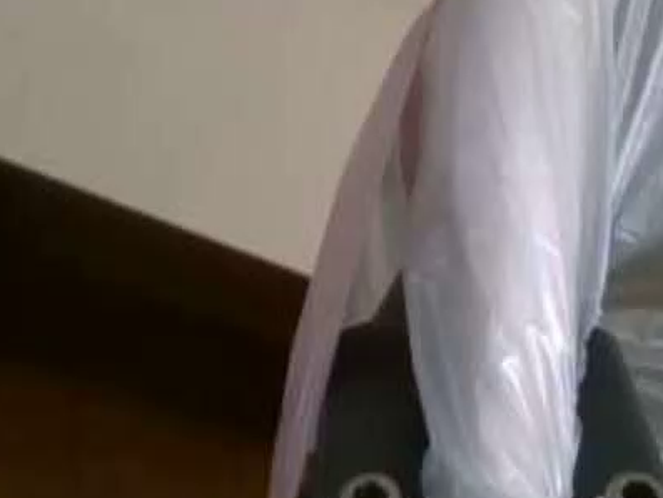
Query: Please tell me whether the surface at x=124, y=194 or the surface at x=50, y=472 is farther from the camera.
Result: the surface at x=50, y=472
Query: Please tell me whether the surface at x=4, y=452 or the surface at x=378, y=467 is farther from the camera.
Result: the surface at x=4, y=452
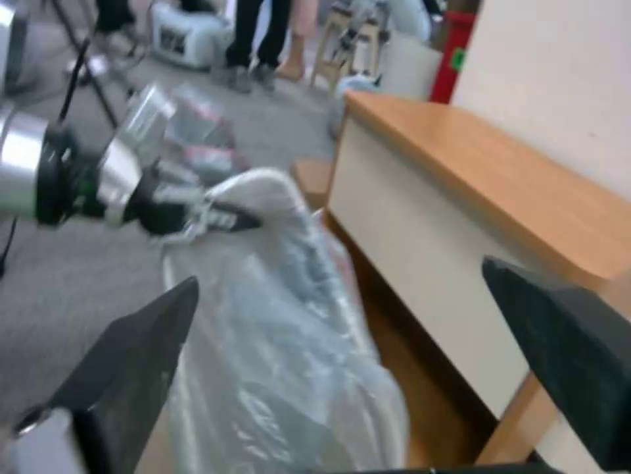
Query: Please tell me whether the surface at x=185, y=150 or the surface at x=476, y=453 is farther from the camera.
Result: the surface at x=185, y=150
